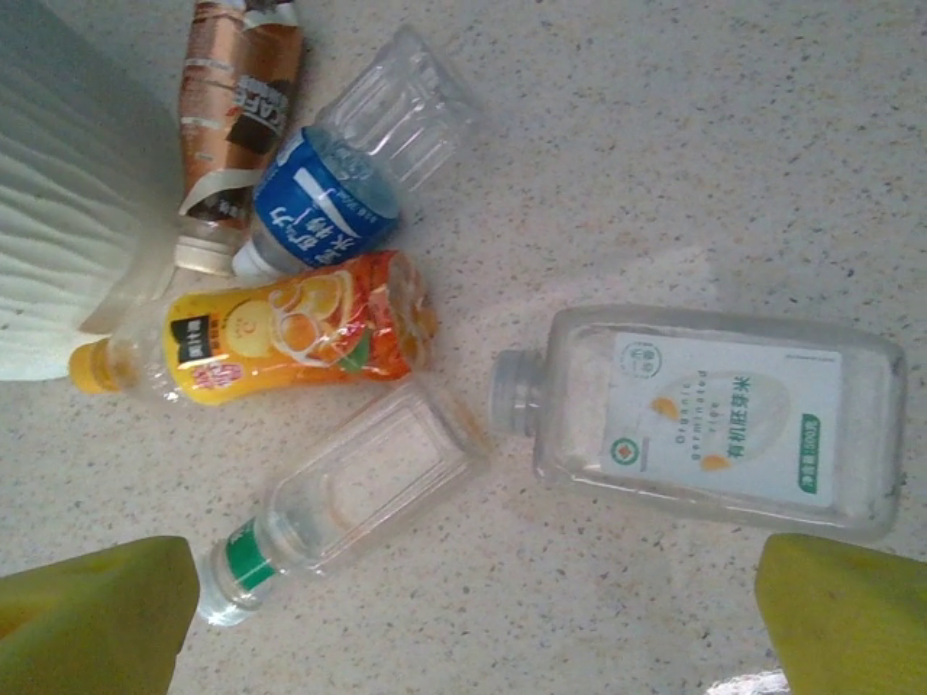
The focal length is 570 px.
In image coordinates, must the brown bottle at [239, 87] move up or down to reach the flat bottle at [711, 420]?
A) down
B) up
A) down
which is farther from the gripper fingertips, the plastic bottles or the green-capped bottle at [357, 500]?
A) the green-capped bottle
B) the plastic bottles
B) the plastic bottles
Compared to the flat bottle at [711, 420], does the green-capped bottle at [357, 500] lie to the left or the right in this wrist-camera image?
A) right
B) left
B) left
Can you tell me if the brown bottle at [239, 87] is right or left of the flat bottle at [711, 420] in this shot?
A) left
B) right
A) left
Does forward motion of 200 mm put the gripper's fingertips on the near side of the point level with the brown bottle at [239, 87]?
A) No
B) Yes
B) Yes
